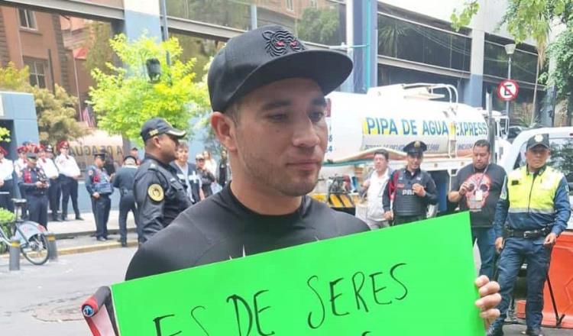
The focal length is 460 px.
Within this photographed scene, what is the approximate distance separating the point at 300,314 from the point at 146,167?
3.24m

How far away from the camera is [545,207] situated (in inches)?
167

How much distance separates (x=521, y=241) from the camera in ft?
14.3

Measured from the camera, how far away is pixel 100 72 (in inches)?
483

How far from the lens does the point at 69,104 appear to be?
44.6 feet

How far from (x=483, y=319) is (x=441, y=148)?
35.4ft

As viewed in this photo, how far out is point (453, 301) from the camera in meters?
1.27

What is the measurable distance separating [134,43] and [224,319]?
12.6 m

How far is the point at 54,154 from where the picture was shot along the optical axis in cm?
1325

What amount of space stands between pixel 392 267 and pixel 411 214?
209 inches

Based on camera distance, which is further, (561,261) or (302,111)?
(561,261)

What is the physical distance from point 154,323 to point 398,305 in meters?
0.65

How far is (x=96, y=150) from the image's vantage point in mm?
13875

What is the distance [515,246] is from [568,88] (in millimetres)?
18181

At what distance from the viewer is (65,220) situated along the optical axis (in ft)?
40.9

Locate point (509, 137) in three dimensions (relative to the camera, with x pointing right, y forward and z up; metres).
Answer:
(10.41, 21.69, 1.45)

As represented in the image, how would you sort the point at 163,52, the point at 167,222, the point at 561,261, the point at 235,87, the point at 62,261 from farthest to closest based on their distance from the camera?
1. the point at 163,52
2. the point at 62,261
3. the point at 561,261
4. the point at 167,222
5. the point at 235,87

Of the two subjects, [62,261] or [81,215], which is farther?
[81,215]

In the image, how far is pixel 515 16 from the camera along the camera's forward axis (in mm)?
5426

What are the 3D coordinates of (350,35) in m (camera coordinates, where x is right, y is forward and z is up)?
(2.33, 16.92, 4.83)

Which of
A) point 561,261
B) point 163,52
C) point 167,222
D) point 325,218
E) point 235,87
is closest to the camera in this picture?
point 235,87

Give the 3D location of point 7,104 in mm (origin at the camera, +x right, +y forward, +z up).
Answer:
(-7349, 12211, 1679)
